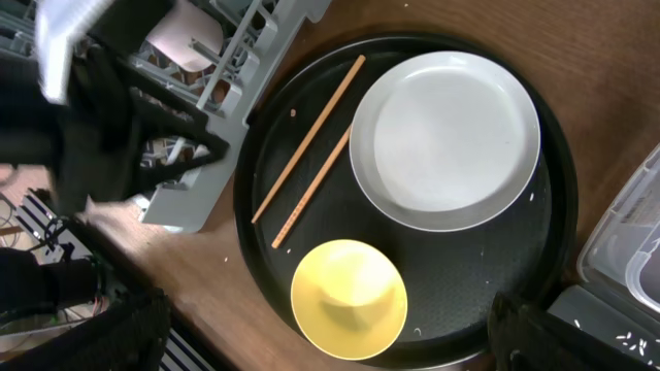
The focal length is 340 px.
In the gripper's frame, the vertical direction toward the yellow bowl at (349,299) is down.
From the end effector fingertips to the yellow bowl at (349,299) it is 12 inches.
